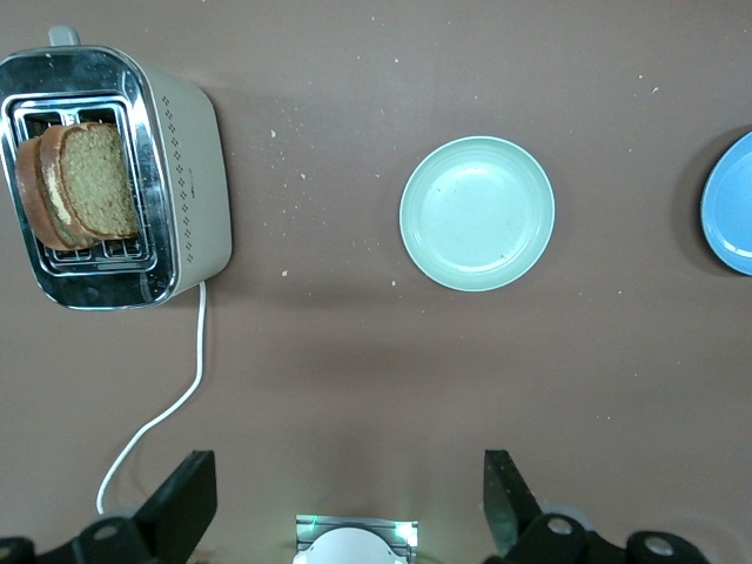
Which way should the gripper drift, left or right, to steer clear of the toaster?
Right.

Suppose the image is mirrored so that its top and bottom trade places. Is the toaster then on the right or left side?
Left.

